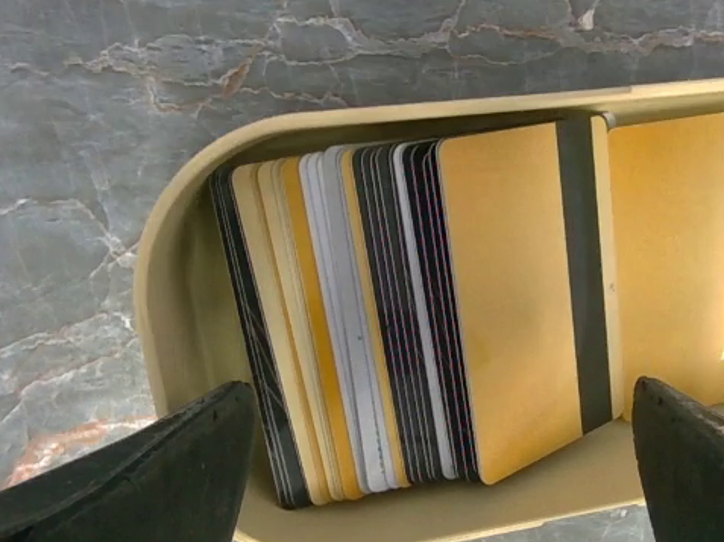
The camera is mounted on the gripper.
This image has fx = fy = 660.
**Does hugging the left side of the frame give more or less clearance from the outermost gold card near (516, 302) than hugging the right side?
A. more
B. less**
A

**Hit the outermost gold card near (516, 302) sideways toward the farthest side edge of the frame. Which way is that, right or left?
A. right
B. left**
B

